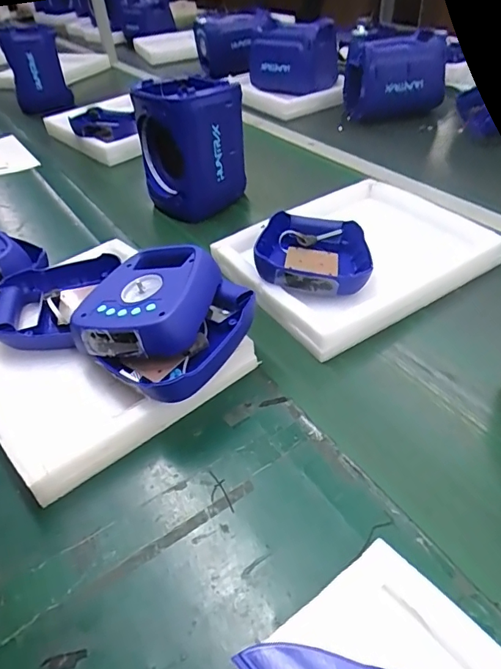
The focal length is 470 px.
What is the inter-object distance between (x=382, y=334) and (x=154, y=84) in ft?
2.040

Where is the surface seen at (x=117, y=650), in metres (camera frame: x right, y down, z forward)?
(-0.105, 0.249, 0.369)

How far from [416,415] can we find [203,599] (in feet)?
0.979

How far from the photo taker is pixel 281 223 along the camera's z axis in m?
0.749

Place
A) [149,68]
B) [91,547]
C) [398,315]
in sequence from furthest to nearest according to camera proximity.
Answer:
1. [149,68]
2. [398,315]
3. [91,547]

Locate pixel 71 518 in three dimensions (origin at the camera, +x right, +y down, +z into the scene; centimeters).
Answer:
(-17.5, 18.0, 45.9)

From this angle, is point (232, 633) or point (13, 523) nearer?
point (232, 633)

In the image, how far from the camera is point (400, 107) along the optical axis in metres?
1.283

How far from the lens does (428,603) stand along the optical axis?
0.353 metres

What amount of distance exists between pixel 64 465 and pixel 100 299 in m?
0.199

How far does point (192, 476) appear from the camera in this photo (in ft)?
1.586

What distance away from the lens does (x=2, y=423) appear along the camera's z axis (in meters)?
0.495

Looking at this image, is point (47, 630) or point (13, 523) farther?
point (13, 523)

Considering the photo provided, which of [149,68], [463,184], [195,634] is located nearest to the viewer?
[195,634]

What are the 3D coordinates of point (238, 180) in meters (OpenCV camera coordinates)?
(-0.024, -0.308, 0.940)

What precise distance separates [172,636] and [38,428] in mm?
248

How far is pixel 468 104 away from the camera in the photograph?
1.155m

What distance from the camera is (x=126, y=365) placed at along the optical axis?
1.730ft

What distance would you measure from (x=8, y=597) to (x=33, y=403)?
0.654ft

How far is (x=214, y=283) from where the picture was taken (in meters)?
0.562

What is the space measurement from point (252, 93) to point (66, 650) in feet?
5.123

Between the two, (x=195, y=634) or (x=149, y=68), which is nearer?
(x=195, y=634)

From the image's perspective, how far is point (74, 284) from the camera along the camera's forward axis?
69.6 centimetres
